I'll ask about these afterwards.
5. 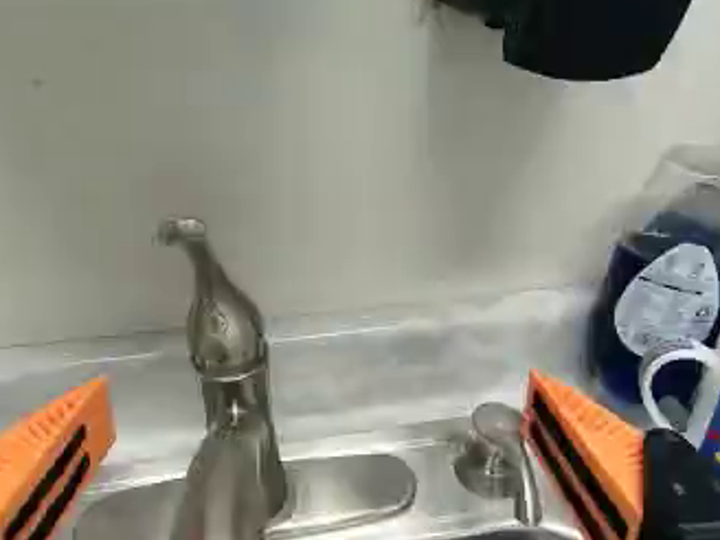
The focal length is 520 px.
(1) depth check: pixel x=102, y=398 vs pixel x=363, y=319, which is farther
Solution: pixel x=363, y=319
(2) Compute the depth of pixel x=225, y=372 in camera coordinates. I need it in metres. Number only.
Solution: 0.303
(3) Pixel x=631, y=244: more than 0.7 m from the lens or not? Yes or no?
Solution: no
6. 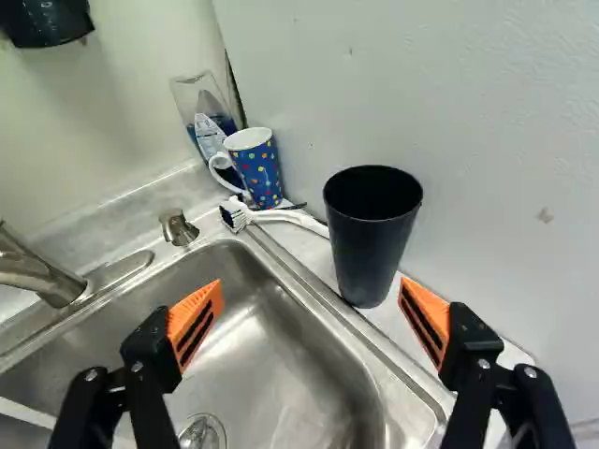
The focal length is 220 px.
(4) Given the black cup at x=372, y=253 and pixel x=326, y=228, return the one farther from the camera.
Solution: pixel x=326, y=228
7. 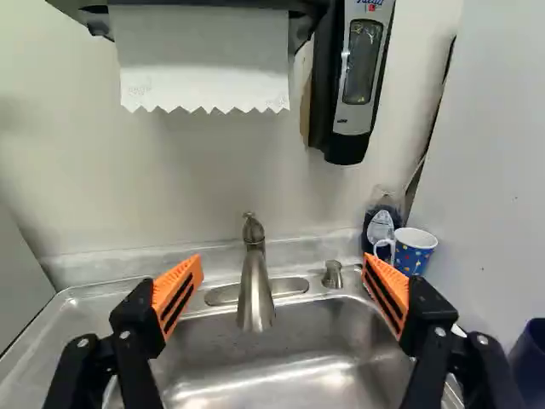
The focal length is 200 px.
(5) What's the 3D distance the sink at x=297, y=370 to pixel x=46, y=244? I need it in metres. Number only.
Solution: 0.681
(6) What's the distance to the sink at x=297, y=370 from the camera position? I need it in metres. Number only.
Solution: 0.524
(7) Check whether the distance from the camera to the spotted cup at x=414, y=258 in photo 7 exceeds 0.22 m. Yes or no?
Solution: yes
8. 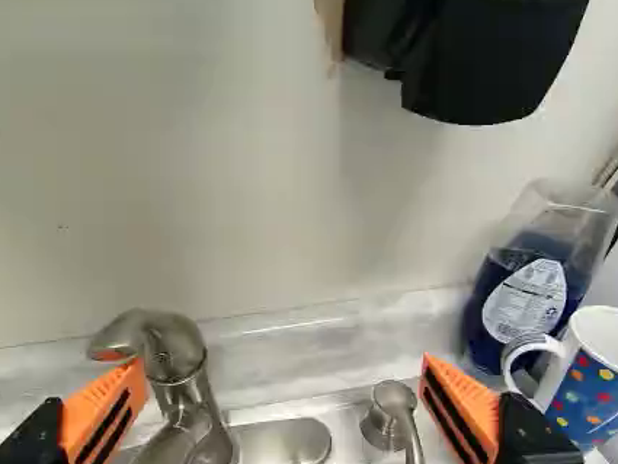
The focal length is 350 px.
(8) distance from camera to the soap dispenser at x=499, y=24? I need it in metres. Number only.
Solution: 0.195
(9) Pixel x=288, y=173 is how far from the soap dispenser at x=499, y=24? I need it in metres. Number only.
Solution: 0.168
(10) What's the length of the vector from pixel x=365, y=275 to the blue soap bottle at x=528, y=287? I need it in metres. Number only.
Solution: 0.154
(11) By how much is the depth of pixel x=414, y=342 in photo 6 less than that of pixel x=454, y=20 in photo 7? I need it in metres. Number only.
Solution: 0.149
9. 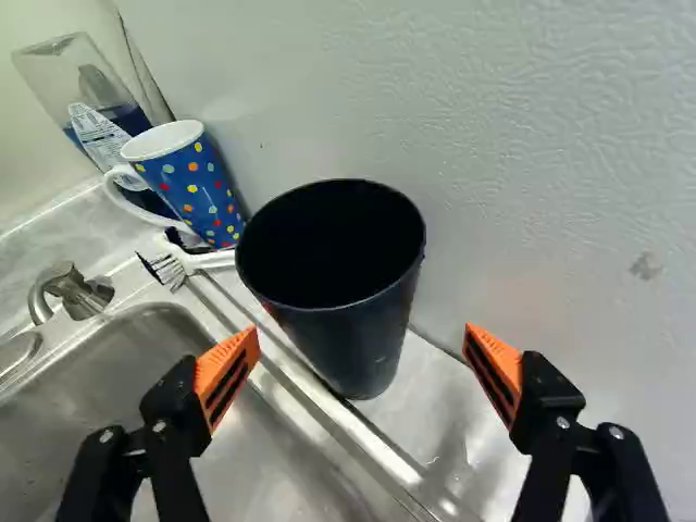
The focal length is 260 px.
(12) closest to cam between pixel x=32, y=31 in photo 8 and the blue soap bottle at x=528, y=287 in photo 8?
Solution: pixel x=32, y=31 in photo 8
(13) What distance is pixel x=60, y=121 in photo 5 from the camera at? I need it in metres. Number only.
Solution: 0.314
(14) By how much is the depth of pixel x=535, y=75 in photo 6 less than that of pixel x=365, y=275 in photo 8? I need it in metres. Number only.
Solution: 0.261
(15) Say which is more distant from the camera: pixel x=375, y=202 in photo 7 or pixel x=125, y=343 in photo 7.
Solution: pixel x=375, y=202 in photo 7
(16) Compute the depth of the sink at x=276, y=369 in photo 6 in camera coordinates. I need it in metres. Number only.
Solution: 0.443
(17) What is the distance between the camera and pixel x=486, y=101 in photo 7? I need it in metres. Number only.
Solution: 0.349
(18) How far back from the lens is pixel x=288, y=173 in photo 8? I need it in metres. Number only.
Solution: 0.310
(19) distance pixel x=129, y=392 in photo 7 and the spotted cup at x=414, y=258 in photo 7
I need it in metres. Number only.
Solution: 0.528
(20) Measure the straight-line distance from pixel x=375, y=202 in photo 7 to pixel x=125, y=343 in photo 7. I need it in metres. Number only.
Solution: 0.580
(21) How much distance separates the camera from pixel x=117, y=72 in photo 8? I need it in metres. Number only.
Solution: 0.239
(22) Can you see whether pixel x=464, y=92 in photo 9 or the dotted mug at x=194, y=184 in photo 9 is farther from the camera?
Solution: dotted mug at x=194, y=184 in photo 9
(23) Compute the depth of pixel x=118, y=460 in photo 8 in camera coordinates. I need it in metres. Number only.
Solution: 0.310
